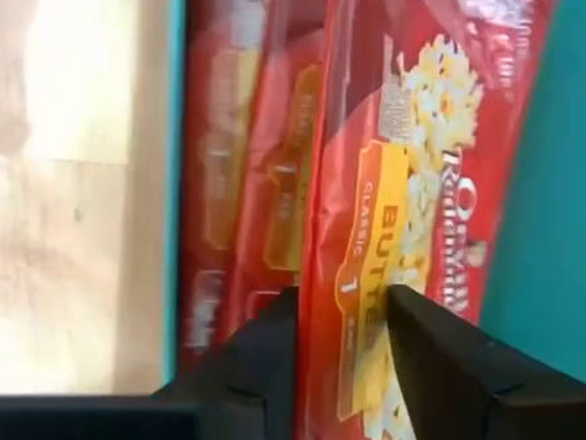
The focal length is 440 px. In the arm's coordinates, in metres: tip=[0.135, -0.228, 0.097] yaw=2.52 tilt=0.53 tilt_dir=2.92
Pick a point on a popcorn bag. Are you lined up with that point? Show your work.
Popcorn bag: at (433, 45)
Going straight down, the gripper lands at: (344, 307)
Offset right in the picture ≈ 0.029 m
Offset up in the picture ≈ 0.066 m
Picture right, in the arm's axes = (cos(yaw), sin(yaw)) = (cos(2.52), sin(2.52)) = (-0.813, 0.582)
Picture up, in the arm's axes = (-sin(yaw), cos(yaw)) = (-0.582, -0.813)
Move = offset right × picture right + offset up × picture up = 0.029 × (-0.813, 0.582) + 0.066 × (-0.582, -0.813) = (-0.062, -0.037) m
Target = tip + move = (0.135, -0.228) + (-0.062, -0.037) = (0.073, -0.265) m
Length of the move = √((-0.062)² + (-0.037)²) = 0.072 m
Lined up (within 0.02 m)? 0.072 ≥ 0.02, so no
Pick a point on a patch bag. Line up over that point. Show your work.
Patch bag: at (227, 7)
Going straight down, the gripper lands at: (344, 307)
Offset right in the picture ≈ -0.013 m
Offset up in the picture ≈ 0.082 m
Picture right, in the arm's axes = (cos(yaw), sin(yaw)) = (cos(2.52), sin(2.52)) = (-0.813, 0.582)
Picture up, in the arm's axes = (-sin(yaw), cos(yaw)) = (-0.582, -0.813)
Move = offset right × picture right + offset up × picture up = -0.013 × (-0.813, 0.582) + 0.082 × (-0.582, -0.813) = (-0.037, -0.074) m
Target = tip + move = (0.135, -0.228) + (-0.037, -0.074) = (0.098, -0.302) m
Length of the move = √((-0.037)² + (-0.074)²) = 0.083 m
Lined up before the move (within 0.02 m)? 0.083 ≥ 0.02, so no
